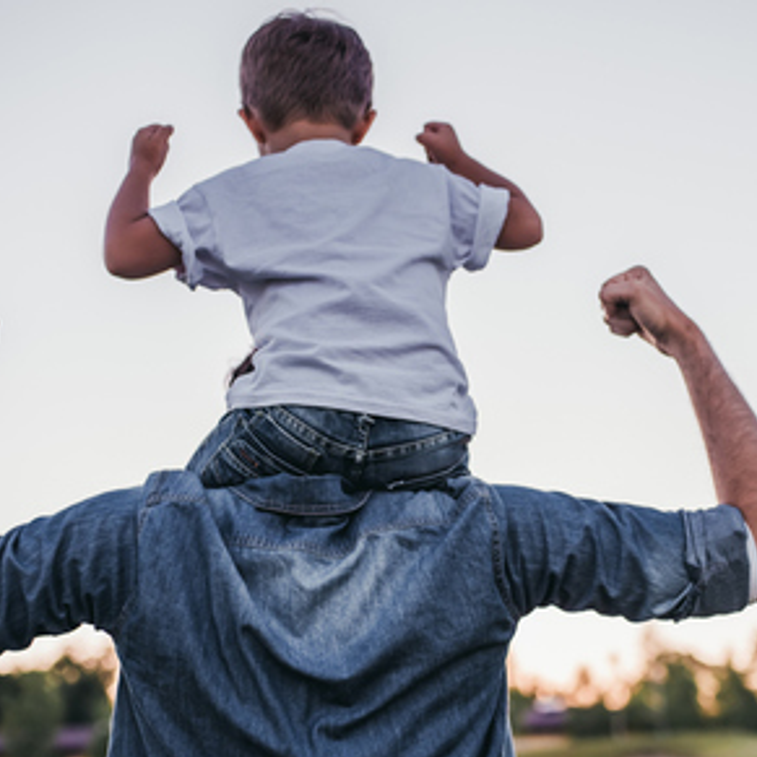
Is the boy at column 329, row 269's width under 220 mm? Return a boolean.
False

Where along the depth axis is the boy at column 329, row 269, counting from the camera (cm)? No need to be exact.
162 cm

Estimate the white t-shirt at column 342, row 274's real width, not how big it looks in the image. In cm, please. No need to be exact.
34 cm

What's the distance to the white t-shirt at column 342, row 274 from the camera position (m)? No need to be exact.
1.62 m

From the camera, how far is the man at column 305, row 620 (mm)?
1493 mm

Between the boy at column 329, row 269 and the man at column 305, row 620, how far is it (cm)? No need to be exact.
34 cm

